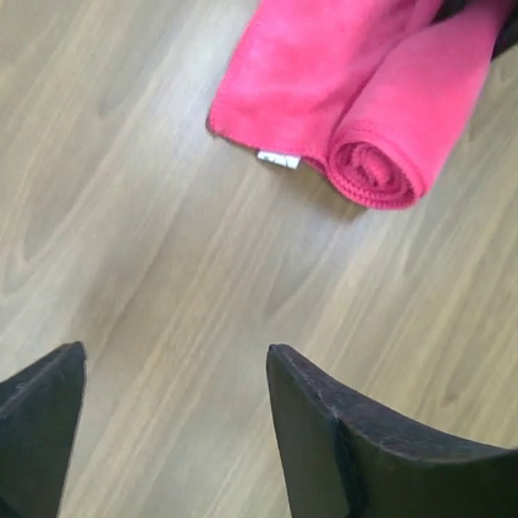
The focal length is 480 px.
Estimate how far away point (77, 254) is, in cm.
28.5
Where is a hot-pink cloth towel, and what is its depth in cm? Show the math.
Location: (308, 98)
Opposite edges: (250, 23), (469, 116)
Apparent size = √((469 - 250)² + (116 - 23)²) = 238 px
Actual size ≈ 13.7 cm
Depth = focal length × actual size / apparent size = 480 × 13.7 / 238 = 27.6 cm
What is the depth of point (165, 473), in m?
0.30
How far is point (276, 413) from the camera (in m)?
0.14
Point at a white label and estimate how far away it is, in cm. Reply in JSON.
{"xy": [290, 161], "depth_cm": 29.5}
